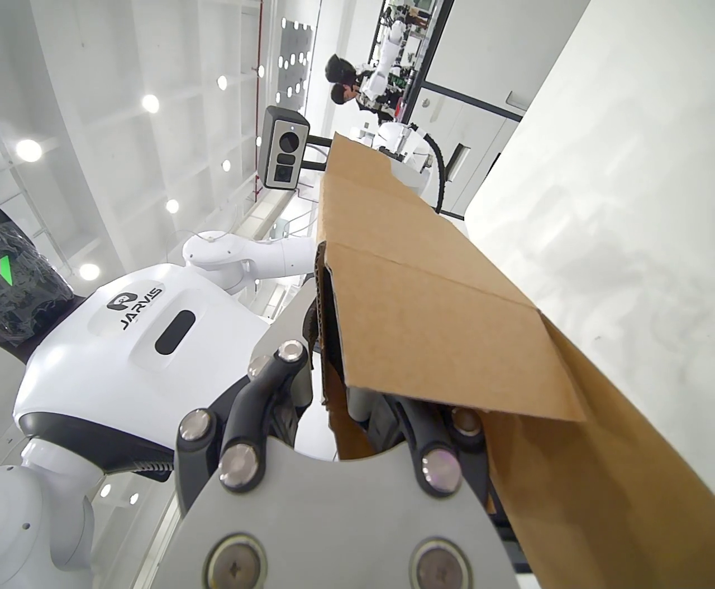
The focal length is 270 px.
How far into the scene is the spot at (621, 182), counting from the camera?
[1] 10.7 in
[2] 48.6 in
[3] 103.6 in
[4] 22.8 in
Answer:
1
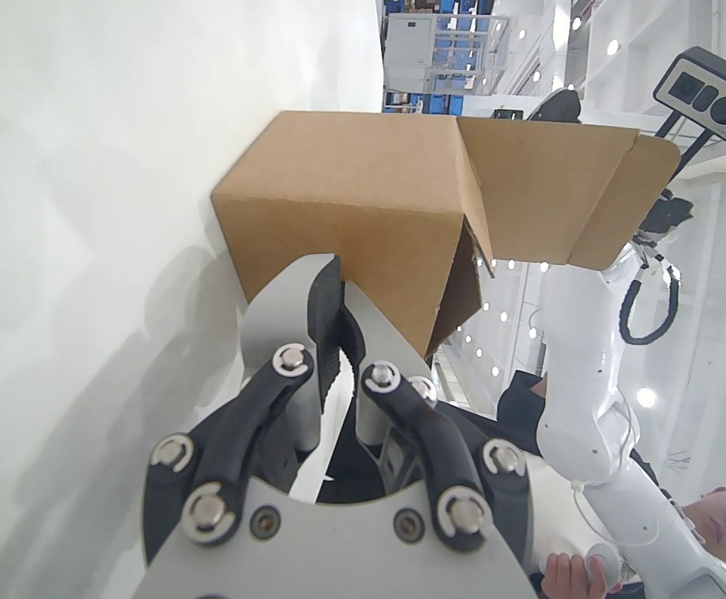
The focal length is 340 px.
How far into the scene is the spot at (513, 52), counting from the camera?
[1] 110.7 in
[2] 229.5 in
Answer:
2
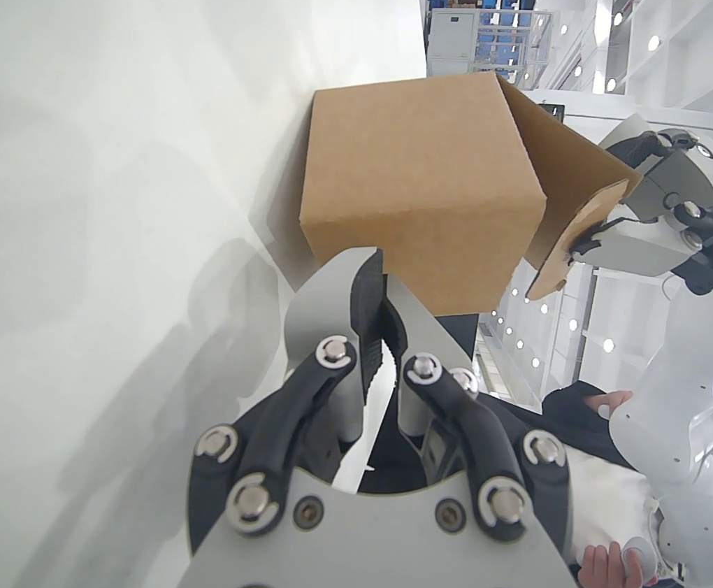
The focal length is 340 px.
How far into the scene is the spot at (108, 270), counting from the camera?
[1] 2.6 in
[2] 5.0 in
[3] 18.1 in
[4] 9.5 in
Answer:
1
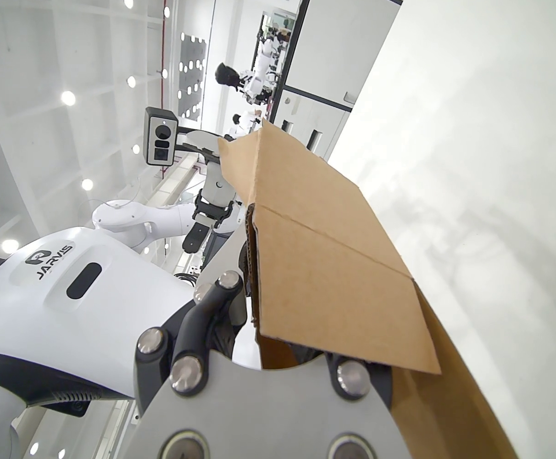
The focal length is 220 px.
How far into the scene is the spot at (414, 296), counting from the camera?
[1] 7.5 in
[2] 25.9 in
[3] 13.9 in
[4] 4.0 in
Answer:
4
